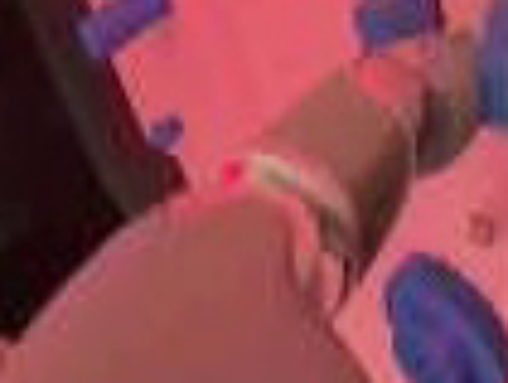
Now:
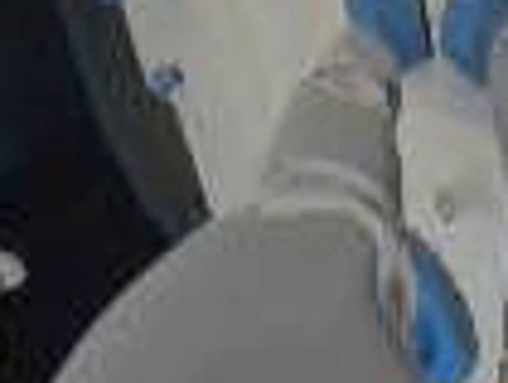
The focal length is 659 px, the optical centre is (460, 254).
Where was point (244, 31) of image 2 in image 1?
[244, 71]
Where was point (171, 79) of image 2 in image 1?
[172, 132]
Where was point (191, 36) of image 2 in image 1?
[189, 84]
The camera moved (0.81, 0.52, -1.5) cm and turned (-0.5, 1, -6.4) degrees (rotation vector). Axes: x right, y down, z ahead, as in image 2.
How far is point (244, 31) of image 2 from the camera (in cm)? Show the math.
Same point in image 1: (244, 71)
Lens distortion: too large to triangulate
Estimated depth ≈ 26.0 cm
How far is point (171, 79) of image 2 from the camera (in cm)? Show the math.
Same point in image 1: (172, 132)
Lens distortion: too large to triangulate
Estimated depth ≈ 32.5 cm
